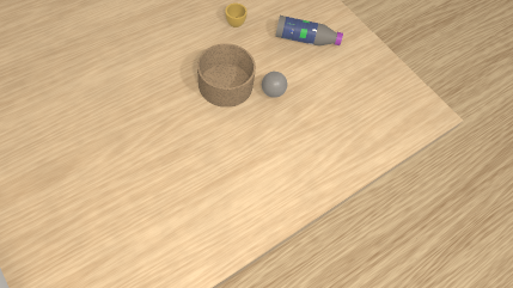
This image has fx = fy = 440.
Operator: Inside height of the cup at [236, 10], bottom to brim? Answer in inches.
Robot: 1.4 in
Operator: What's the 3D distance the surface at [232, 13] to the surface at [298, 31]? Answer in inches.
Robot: 6.8 in
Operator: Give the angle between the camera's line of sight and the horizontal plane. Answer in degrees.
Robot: 60°
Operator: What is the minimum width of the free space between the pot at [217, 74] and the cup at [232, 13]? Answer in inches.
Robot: 4.1 in
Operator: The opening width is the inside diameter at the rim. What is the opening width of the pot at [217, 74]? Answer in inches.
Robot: 4.5 in
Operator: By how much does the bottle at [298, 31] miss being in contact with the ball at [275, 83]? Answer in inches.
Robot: 4.8 in
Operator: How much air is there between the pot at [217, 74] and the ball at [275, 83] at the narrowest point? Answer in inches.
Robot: 0.7 in
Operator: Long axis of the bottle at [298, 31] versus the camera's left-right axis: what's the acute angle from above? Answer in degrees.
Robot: 11°
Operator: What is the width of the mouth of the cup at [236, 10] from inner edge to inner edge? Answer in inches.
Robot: 1.7 in
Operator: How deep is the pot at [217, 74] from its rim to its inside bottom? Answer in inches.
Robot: 2.4 in
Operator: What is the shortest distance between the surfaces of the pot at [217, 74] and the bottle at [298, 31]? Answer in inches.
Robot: 4.6 in
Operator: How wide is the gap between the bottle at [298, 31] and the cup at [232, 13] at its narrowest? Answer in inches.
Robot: 3.1 in
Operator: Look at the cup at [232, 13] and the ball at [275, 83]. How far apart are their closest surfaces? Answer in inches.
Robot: 6.6 in
